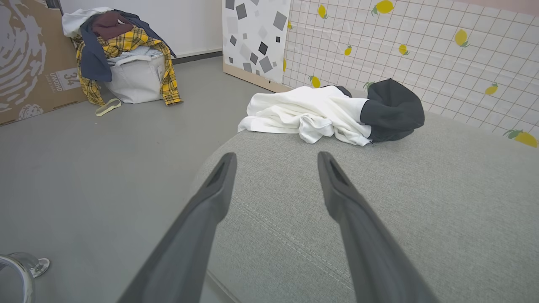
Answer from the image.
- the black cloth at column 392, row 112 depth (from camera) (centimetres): 30
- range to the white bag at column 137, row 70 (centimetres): 104
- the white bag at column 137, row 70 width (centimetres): 25
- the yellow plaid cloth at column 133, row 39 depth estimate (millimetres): 985
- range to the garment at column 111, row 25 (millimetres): 959
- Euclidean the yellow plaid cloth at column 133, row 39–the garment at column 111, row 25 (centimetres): 12
